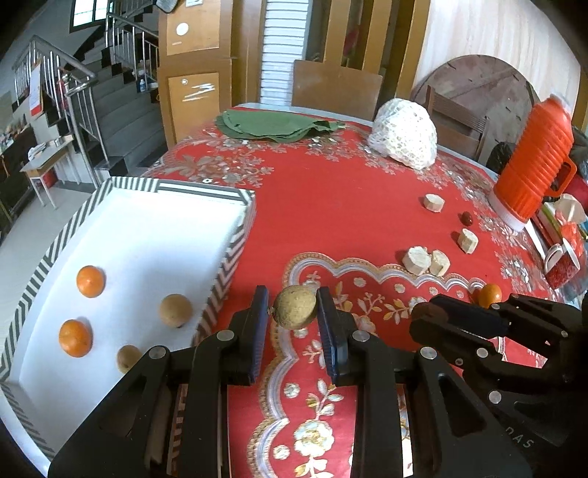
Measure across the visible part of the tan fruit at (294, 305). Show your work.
Real span: about 2.3 cm
Endpoints: (294, 285), (294, 330)
Apparent span = 330 - 285 = 45 px
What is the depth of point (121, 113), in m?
1.566
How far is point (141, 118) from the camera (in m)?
1.797
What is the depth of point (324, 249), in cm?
23.3
